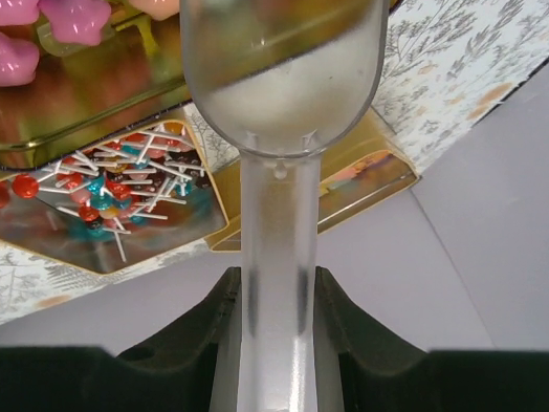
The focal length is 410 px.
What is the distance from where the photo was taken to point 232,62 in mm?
79

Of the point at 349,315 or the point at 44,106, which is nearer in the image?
the point at 349,315

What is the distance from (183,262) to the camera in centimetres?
63.4

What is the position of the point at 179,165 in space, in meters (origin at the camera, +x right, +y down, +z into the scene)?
(-0.065, -0.028, 0.287)

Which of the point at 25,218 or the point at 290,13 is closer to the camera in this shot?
the point at 290,13

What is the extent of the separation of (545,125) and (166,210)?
0.466m

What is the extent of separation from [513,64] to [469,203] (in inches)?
11.15

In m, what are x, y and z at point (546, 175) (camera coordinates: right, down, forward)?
(0.346, -0.039, 0.512)

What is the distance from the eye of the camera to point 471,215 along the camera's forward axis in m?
0.646

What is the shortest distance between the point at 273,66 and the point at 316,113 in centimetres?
1.3

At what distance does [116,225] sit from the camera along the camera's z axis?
342 mm

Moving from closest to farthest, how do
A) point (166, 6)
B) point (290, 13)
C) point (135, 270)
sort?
point (290, 13)
point (166, 6)
point (135, 270)

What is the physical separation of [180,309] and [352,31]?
584 mm

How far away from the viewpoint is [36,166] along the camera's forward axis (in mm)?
165

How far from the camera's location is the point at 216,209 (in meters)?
0.355

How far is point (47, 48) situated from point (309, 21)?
138mm

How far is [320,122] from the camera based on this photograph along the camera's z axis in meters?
0.085

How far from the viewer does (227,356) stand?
0.292 ft

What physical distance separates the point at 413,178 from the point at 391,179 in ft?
0.090

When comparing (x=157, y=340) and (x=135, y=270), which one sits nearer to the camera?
(x=157, y=340)

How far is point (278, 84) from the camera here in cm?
8.0

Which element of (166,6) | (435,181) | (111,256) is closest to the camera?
(166,6)

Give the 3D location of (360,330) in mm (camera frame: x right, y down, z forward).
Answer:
(18, 26, 86)
